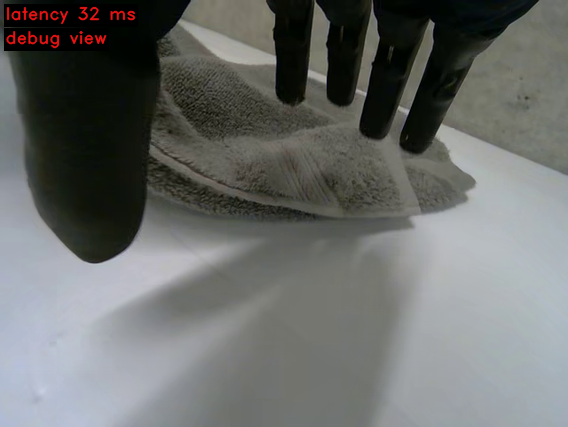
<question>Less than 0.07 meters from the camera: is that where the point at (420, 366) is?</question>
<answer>no</answer>
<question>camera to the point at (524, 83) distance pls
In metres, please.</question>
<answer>Around 0.506 meters.</answer>
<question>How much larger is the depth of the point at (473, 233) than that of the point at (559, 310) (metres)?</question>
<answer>About 0.048 meters further away.</answer>
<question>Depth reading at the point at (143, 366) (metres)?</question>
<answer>I'd estimate 0.118 meters.</answer>
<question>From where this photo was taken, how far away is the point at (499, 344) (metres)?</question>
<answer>It's 0.172 meters away.</answer>
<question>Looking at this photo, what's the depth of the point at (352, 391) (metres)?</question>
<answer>Roughly 0.132 meters from the viewpoint.</answer>
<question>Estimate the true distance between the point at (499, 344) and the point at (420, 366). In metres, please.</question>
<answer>About 0.054 meters, straight-line.</answer>
